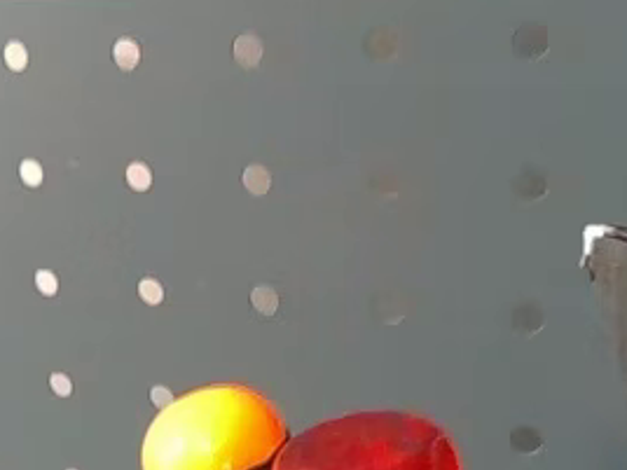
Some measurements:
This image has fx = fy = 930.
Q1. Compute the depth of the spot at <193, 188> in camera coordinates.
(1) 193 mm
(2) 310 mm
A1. (1)

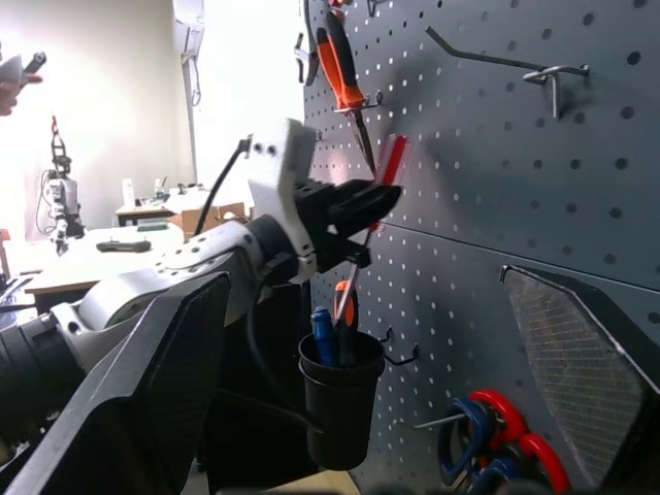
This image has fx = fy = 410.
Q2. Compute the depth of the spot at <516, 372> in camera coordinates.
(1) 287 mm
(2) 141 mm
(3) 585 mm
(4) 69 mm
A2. (1)

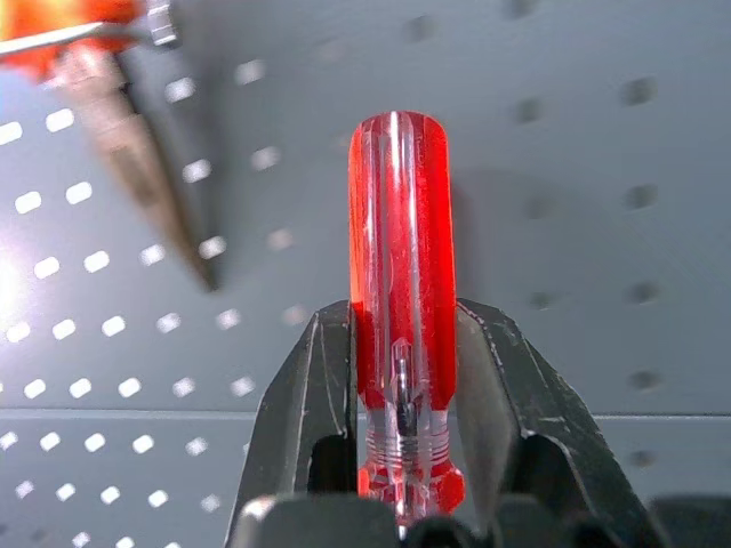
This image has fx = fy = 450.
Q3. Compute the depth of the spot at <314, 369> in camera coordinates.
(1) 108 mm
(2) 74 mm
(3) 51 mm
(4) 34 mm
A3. (2)

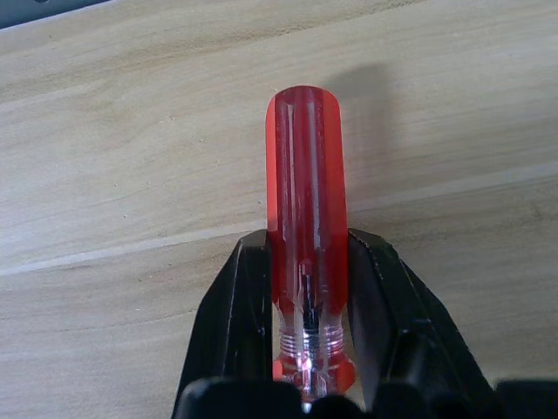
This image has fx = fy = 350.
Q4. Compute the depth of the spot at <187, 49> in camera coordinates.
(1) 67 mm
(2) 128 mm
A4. (2)

